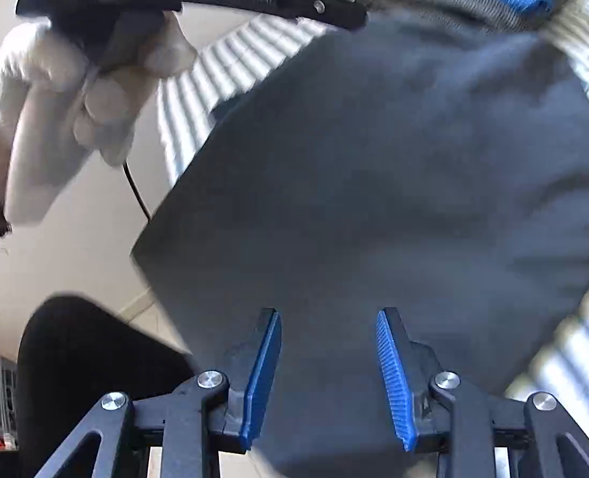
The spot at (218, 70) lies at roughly 38cm from the camera.
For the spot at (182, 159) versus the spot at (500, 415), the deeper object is the spot at (182, 159).
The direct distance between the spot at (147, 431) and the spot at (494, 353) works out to 15cm.
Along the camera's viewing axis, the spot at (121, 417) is 6cm out.
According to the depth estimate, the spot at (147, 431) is 6cm from the camera.
